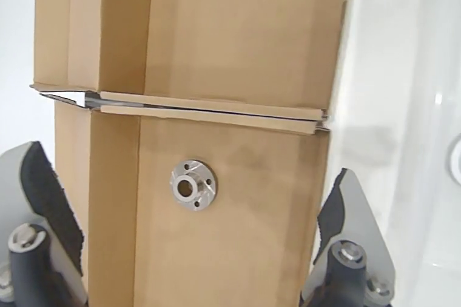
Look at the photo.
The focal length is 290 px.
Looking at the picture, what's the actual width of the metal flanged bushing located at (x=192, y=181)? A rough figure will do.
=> 5 cm
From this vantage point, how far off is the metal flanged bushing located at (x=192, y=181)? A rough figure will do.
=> 30 cm
